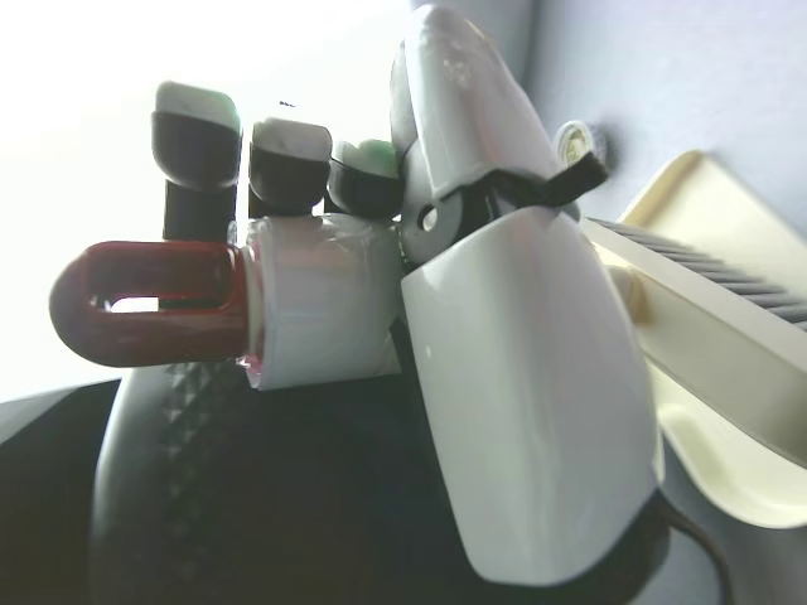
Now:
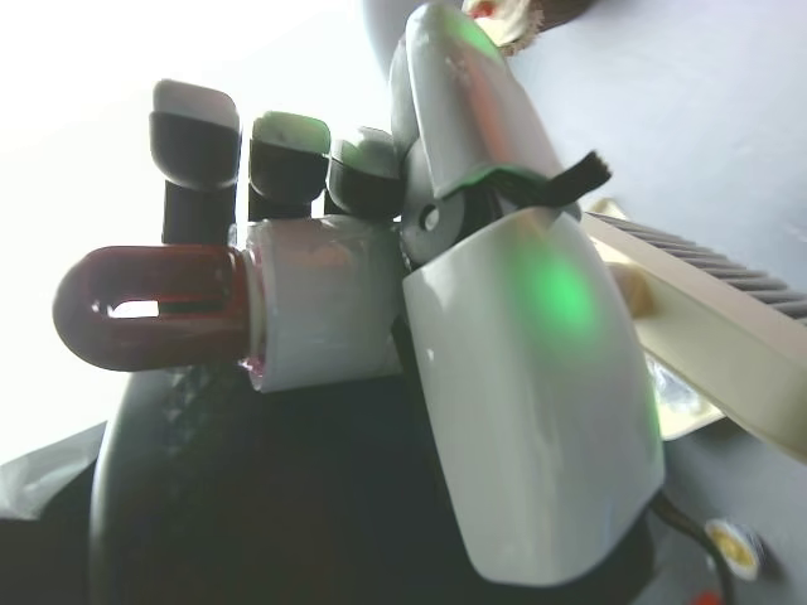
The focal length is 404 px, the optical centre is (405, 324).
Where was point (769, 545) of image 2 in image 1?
out of view
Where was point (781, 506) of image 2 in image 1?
out of view
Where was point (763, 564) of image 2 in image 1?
out of view
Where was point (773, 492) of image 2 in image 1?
out of view
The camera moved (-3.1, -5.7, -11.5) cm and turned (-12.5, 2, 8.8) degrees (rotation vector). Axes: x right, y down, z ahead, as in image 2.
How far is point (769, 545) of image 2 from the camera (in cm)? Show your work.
Same point in image 1: out of view, so can't triangulate
Estimated depth ≈ 27.4 cm
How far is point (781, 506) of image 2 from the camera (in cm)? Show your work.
Same point in image 1: out of view, so can't triangulate
Estimated depth ≈ 25.5 cm
